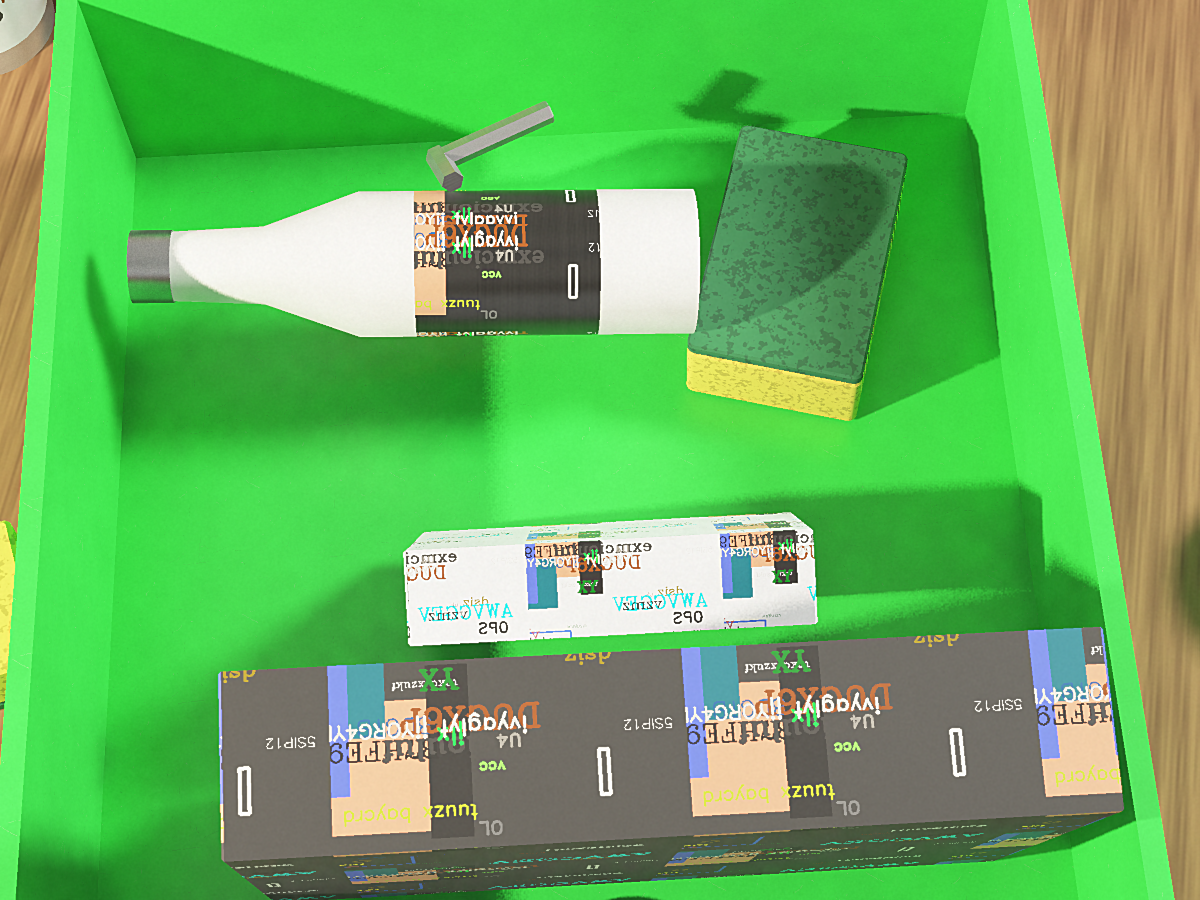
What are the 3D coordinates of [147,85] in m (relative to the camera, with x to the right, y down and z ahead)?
(-0.199, -0.160, 0.998)

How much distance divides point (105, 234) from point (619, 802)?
401 millimetres

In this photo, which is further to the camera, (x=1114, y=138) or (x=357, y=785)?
(x=1114, y=138)

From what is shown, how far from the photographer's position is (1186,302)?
3.290ft

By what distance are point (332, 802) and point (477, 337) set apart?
34.1 centimetres

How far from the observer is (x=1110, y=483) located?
3.164 ft

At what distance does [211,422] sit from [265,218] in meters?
0.105

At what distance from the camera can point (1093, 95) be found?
1053mm

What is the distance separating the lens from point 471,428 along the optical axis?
0.981 meters

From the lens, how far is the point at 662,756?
70.9 cm

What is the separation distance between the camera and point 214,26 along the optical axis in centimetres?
96.3

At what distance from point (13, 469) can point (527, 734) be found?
1.201 feet

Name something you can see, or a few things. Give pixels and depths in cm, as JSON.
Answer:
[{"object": "hex key", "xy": [484, 143], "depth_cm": 93.9}, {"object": "bottle", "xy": [448, 263], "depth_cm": 91.0}]

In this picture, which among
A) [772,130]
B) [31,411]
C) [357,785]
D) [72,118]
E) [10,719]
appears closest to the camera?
[357,785]

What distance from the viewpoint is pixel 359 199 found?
3.024 feet

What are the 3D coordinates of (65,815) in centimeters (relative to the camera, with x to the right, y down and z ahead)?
(-20.0, 13.7, 84.9)

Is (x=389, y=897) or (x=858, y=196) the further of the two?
(x=858, y=196)

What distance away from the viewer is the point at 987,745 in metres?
0.715
